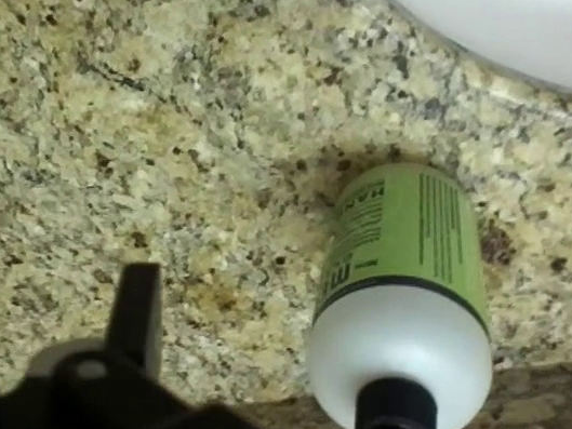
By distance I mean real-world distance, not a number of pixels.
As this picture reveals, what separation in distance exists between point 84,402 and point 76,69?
0.30m

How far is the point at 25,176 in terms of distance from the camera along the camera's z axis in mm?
414

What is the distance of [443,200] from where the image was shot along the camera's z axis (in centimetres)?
34.2

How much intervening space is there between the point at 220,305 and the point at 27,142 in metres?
0.14

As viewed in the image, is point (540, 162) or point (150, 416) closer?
point (150, 416)

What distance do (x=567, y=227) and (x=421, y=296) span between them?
5.14 inches

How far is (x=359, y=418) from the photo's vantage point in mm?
268

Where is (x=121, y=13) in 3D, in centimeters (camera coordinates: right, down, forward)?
(-7.6, -9.2, 35.9)

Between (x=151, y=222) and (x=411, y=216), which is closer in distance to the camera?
(x=411, y=216)

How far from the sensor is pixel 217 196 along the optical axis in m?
0.40

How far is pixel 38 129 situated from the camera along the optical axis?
0.40 m

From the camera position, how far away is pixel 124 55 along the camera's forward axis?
0.37 m

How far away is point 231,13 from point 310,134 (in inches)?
2.66

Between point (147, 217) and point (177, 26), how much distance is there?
4.24 inches

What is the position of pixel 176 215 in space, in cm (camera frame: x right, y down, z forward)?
(-5.8, 0.1, 41.2)

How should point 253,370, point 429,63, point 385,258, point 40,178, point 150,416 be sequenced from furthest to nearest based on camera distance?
1. point 253,370
2. point 40,178
3. point 429,63
4. point 385,258
5. point 150,416

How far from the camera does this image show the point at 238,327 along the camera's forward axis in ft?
1.46

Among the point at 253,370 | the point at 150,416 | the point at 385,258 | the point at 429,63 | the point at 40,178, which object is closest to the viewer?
the point at 150,416

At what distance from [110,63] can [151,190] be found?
0.231ft

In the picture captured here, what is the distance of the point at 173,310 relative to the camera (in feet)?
1.46

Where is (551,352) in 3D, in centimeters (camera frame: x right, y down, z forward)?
(13.5, 7.1, 41.7)

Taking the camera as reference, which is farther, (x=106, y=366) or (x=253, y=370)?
(x=253, y=370)

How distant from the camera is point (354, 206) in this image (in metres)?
0.35
